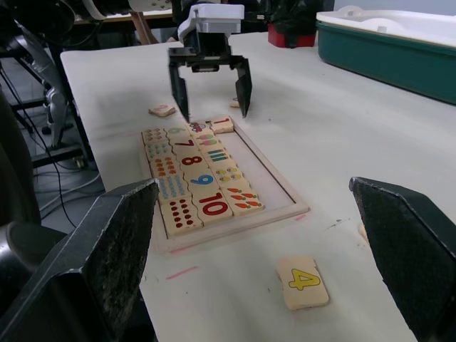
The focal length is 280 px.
Q1. Planning a pinch grasp: is the tile at (179, 213) narrower than the 1.2 cm finger gap?
A1. No.

Q2. Is the puzzle board nearer to the camera than the tile at (179, 213), or the other way round? Reply in plain English.
A2. Pretty sure it's the tile.

Q3. Measure how far the tile at (179, 213) and the puzzle board at (251, 174) are from each other. Reply in plain English.
A3. The distance is about 8.5 cm.

